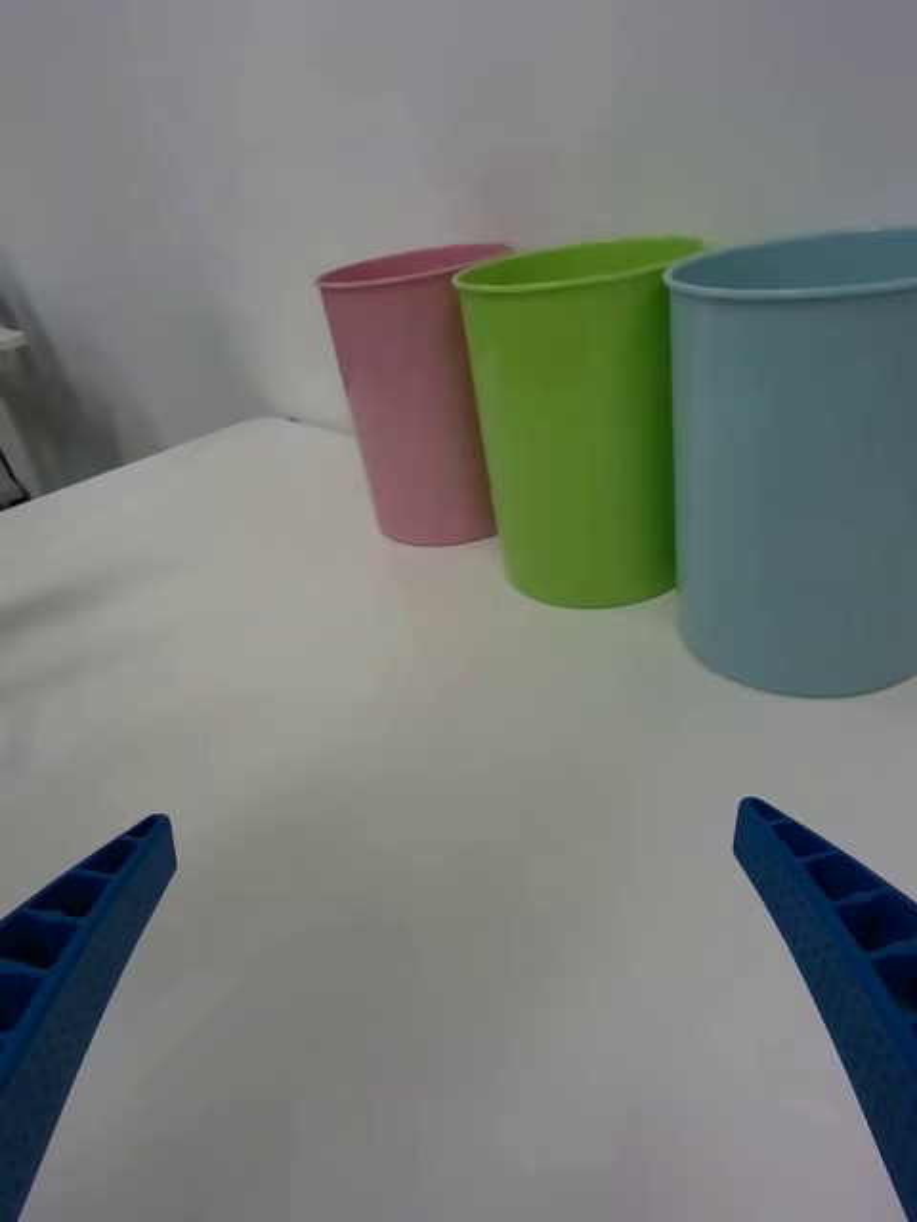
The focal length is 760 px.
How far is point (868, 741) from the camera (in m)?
0.392
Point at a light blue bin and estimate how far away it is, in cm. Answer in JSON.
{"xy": [793, 401], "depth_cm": 34.4}
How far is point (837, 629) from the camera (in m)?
0.399
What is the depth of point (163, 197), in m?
1.056
